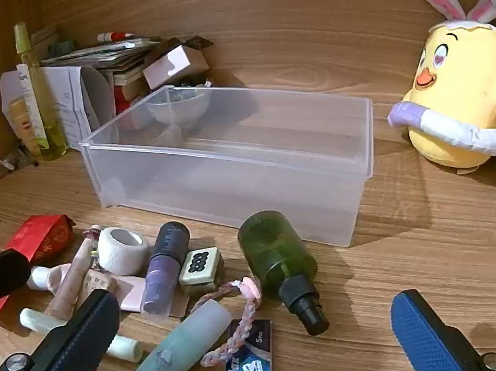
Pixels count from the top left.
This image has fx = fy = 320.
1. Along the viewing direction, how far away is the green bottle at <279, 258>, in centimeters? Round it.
Close to 20 centimeters.
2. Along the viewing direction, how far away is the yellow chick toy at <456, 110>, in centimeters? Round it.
Close to 27 centimeters.
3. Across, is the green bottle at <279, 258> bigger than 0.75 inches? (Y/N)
Y.
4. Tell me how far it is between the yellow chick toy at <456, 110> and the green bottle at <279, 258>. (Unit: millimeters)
Straight line: 236 millimeters.
